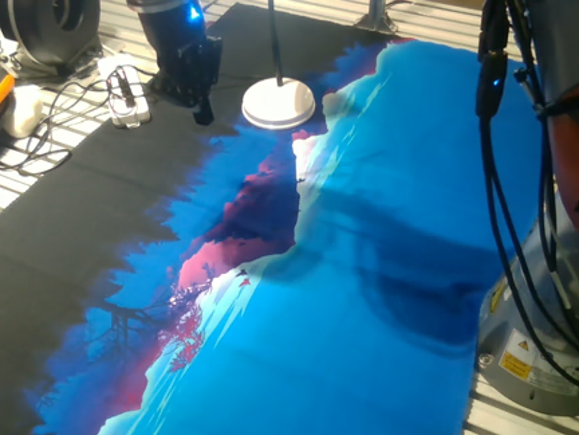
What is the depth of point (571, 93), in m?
0.491
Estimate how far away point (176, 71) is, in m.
0.754
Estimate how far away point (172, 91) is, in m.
0.754
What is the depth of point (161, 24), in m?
0.708
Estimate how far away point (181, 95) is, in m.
0.771
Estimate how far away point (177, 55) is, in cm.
74.8
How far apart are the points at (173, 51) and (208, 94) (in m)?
0.088
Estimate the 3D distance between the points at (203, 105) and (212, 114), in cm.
2.5
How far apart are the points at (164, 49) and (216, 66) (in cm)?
9.8
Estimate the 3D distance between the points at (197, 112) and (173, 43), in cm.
11.0
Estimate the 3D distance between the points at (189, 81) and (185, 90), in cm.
3.1
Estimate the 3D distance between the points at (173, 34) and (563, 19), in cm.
42.4
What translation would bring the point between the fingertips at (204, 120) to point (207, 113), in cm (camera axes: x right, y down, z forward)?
0.5, -0.8, -0.7
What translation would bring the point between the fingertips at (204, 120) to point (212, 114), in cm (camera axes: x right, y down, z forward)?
1.2, -0.6, -0.7
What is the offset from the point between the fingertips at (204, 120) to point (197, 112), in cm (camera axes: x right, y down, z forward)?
-0.5, -0.5, -2.8
